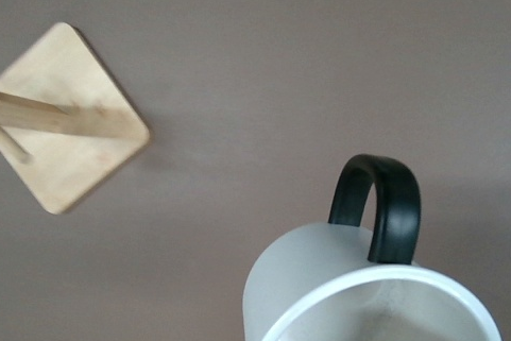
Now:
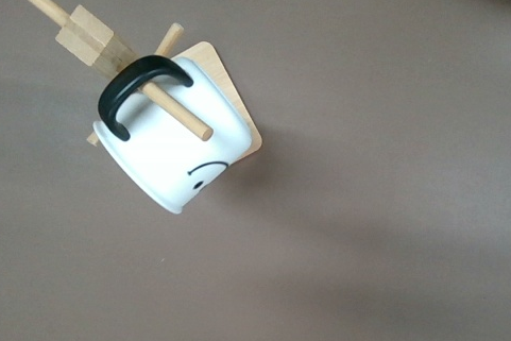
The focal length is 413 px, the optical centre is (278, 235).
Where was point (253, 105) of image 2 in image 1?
[132, 89]
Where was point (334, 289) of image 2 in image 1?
hidden
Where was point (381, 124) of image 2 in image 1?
[293, 86]
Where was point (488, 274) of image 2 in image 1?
[465, 262]
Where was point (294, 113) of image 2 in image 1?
[182, 90]
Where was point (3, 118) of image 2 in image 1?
out of view
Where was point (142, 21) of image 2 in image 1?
out of view
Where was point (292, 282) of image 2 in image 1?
[213, 295]
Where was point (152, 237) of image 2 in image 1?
[49, 260]
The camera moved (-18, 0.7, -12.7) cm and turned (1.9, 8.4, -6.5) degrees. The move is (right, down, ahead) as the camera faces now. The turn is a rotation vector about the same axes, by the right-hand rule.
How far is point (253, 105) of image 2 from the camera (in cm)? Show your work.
Same point in image 1: (132, 89)
Lens distortion: small
Without the rotation = (132, 89) rotated by (-1.9, -8.4, 6.5) degrees = (80, 76)
Parallax in x = 80 - 253 = -173 px
Pixels from centre = 80 - 278 = -198 px
Depth = (focal length · move right - pixels from centre · move ahead) / parallax = (413 · (-18) - (-198) · (-12.7)) / (-173) = (-7434 - 2514.6) / (-173) = -9948.6 / (-173) = 57.5 cm
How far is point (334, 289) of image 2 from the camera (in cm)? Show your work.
Same point in image 1: hidden, so can't triangulate
Depth by eye ≈ 61.1 cm
